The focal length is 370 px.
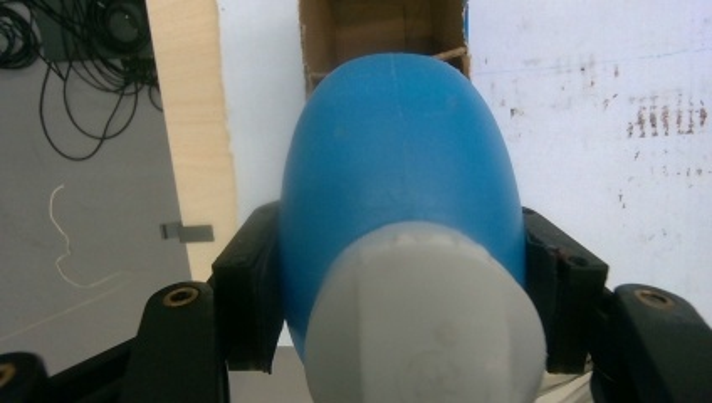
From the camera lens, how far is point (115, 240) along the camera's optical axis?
4.093 ft

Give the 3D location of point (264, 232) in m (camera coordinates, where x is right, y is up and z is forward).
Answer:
(-0.022, -0.007, 0.086)

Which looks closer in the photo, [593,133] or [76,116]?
[593,133]

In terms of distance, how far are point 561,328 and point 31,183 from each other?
1.651 m

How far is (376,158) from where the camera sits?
76 mm

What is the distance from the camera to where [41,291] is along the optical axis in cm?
132.1

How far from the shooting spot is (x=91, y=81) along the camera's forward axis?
1.132 meters

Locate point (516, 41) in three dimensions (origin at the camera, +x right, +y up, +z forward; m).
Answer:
(0.160, 0.161, 0.361)

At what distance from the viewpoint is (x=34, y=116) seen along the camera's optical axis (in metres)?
1.189

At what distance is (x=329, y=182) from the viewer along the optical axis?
78 millimetres

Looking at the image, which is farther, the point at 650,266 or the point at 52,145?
the point at 52,145

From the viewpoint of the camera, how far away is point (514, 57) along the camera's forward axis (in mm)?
365

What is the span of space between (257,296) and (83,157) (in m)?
1.440

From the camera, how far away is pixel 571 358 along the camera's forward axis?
78 millimetres

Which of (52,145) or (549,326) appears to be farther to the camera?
(52,145)

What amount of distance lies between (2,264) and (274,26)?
1577 millimetres

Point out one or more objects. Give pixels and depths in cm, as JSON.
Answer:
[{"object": "blue bottle", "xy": [395, 183], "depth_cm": 7.4}]

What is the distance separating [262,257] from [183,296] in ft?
0.055
